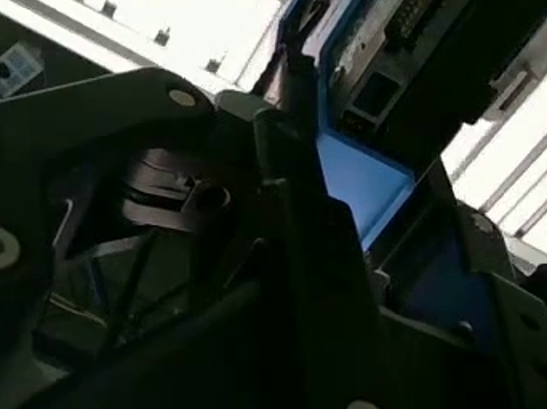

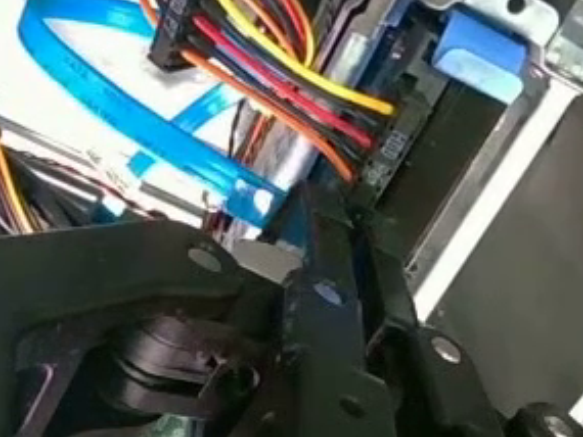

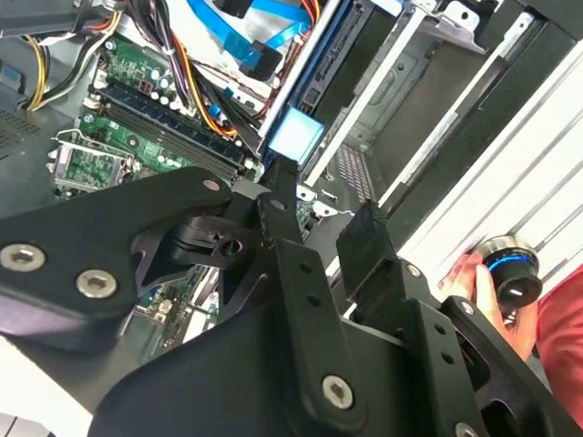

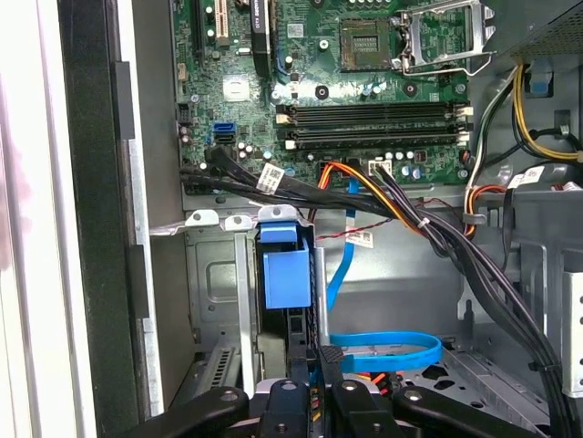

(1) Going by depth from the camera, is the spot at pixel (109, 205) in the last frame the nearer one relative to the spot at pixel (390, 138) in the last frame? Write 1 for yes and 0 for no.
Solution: 1
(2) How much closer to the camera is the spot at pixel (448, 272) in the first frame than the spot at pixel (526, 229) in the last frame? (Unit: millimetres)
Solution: 129 millimeters
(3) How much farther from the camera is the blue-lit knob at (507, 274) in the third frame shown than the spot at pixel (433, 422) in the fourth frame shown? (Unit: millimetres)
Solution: 297 millimeters
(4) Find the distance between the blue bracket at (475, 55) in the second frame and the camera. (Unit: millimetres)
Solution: Around 152 millimeters
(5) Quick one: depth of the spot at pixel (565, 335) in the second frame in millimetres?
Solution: Around 225 millimeters
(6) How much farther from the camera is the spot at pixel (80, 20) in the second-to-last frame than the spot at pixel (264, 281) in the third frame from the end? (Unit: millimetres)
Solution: 142 millimeters
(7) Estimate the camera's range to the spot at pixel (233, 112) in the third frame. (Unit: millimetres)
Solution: Around 294 millimeters
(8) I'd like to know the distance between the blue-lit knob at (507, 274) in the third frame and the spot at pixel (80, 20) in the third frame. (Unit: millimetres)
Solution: Around 430 millimeters
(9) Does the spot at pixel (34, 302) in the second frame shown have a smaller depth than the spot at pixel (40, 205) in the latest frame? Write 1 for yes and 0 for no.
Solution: 1
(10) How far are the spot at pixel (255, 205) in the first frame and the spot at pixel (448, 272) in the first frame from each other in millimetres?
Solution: Around 41 millimeters
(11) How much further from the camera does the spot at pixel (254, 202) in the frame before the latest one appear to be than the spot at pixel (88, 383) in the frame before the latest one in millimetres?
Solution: Around 55 millimeters
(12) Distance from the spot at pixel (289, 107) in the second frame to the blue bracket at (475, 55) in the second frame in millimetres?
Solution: Around 36 millimeters
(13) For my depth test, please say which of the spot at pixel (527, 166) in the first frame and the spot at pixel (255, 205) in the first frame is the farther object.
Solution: The spot at pixel (527, 166) in the first frame
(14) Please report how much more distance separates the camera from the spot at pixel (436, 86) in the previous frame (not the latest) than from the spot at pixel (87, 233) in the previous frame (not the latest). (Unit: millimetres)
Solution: Around 208 millimeters
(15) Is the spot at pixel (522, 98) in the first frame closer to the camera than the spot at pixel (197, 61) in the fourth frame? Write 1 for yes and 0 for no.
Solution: 0
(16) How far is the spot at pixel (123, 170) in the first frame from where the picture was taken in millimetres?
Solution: Around 102 millimeters
